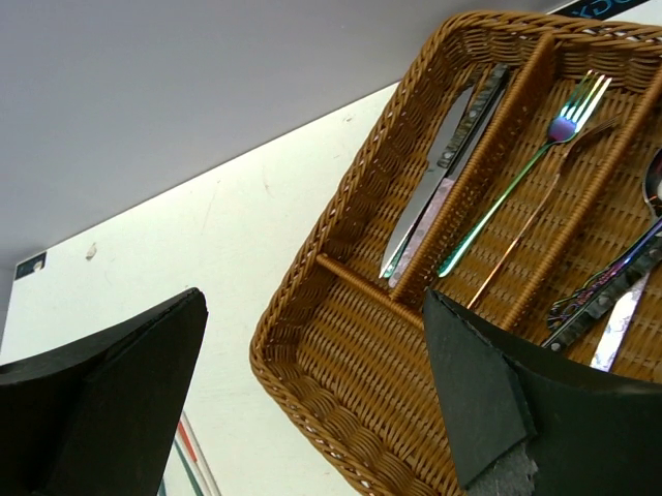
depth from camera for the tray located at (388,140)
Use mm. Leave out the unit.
393
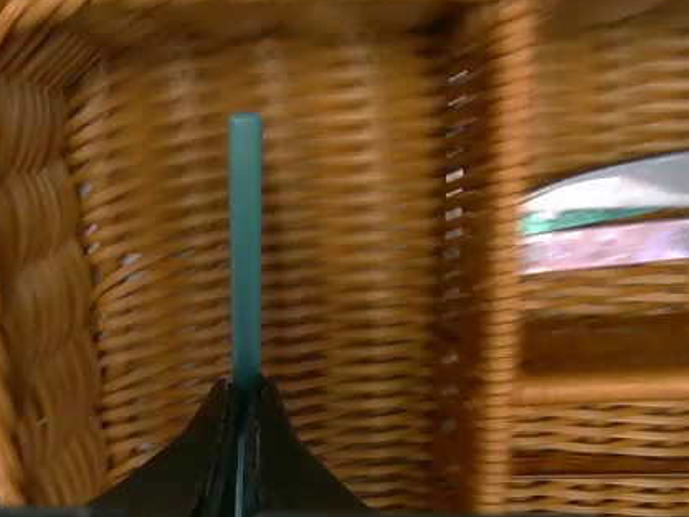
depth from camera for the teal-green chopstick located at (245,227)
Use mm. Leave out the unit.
138
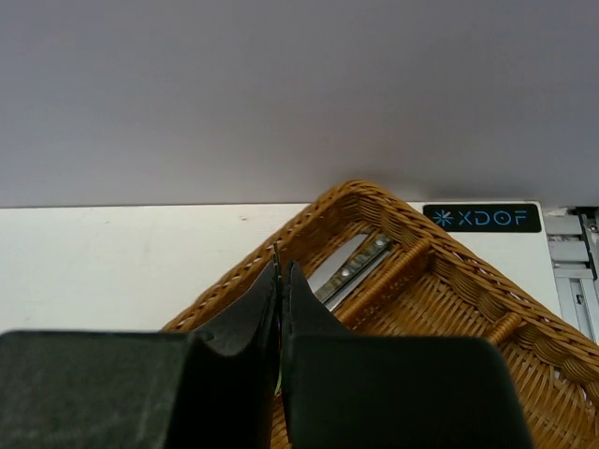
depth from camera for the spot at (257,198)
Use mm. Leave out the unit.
447
